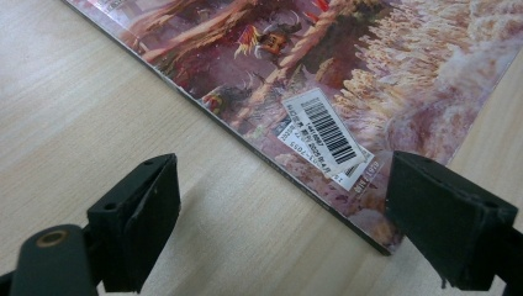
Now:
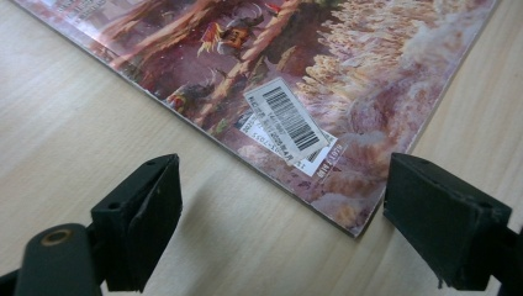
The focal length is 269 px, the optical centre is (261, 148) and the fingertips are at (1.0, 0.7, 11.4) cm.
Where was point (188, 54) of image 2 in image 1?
[224, 55]
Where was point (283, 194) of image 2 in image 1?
[316, 205]
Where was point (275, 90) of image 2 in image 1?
[313, 100]
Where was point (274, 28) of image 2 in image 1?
[312, 38]
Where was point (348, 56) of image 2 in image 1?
[385, 73]
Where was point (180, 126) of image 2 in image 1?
[210, 127]
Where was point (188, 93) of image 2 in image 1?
[224, 94]
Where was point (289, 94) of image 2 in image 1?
[327, 106]
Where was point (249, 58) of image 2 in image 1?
[287, 65]
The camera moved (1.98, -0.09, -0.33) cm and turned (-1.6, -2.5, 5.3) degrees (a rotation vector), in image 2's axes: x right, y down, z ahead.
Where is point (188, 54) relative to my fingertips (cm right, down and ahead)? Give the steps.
Match in image 1: (224, 55)
Lens distortion: small
Corrected for the turn = (224, 55) rotated by (1.6, 2.5, -5.3) degrees = (227, 50)
Parallax in x = 227 - 188 = 39 px
Pixels from centre = 227 - 261 = -34 px
Depth = (focal length · move right - pixels from centre · move ahead) / parallax = (269 · 1.98 - (-34) · (-0.33)) / 39 = (532.62 - 11.22) / 39 = 521.4 / 39 = 13.4 cm
Right of the camera = (x - centre x) · depth / focal length = (188 - 261) · 13.4 / 269 = -3.6 cm
Down from the camera = (y - centre y) · depth / focal length = (54 - 148) · 13.4 / 269 = -4.7 cm
From the fingertips = (right, down, depth) - fingertips = (-3.6, -4.7, 13.4) - (1.0, 0.7, 11.4) = (-4.6, -5.4, 2.0) cm
Between the fingers? no
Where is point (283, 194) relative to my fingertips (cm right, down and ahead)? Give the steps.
Match in image 1: (316, 205)
Lens distortion: small
Corrected for the turn = (316, 205) rotated by (1.6, 2.5, -5.3) degrees = (333, 192)
Parallax in x = 333 - 283 = 50 px
Pixels from centre = 333 - 261 = 72 px
Depth = (focal length · move right - pixels from centre · move ahead) / parallax = (269 · 1.98 - 72 · (-0.33)) / 50 = (532.62 - (-23.76)) / 50 = 556.38 / 50 = 11.1 cm
Right of the camera = (x - centre x) · depth / focal length = (283 - 261) · 11.1 / 269 = 0.9 cm
Down from the camera = (y - centre y) · depth / focal length = (194 - 148) · 11.1 / 269 = 1.9 cm
From the fingertips = (right, down, depth) - fingertips = (0.9, 1.9, 11.1) - (1.0, 0.7, 11.4) = (-0.1, 1.2, -0.3) cm
Between the fingers? maybe
